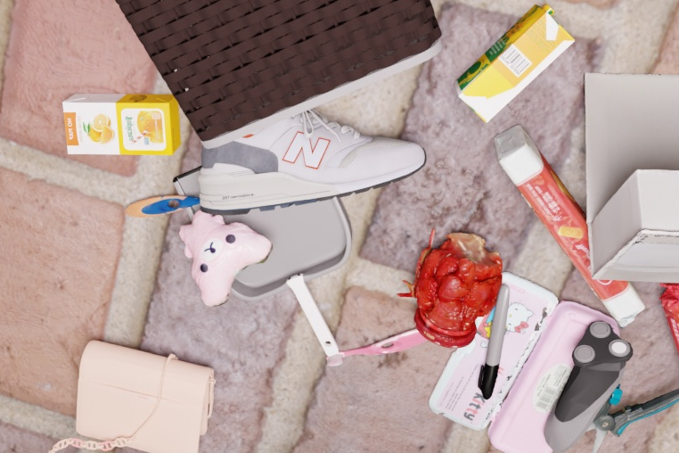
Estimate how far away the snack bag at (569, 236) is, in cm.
85.4
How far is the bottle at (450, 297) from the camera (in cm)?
88.6
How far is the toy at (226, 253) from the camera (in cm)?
89.1
